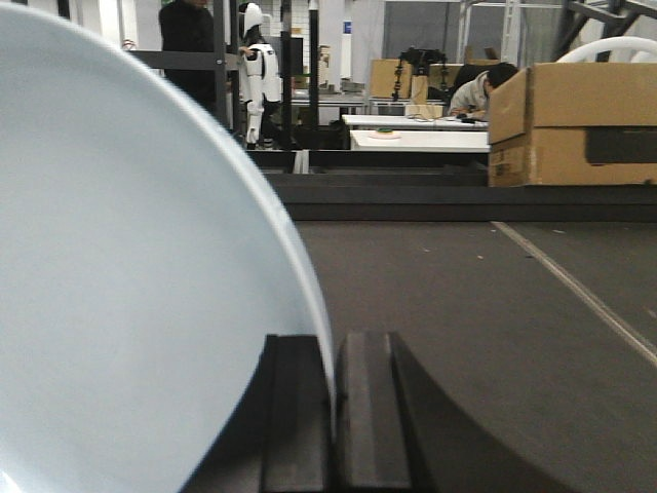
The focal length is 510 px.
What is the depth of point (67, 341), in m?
0.142
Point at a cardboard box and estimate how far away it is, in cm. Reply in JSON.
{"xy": [571, 123], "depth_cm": 107.4}
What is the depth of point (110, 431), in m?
0.140
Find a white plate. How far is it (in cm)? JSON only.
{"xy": [154, 259], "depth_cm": 13.6}
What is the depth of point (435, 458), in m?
0.068
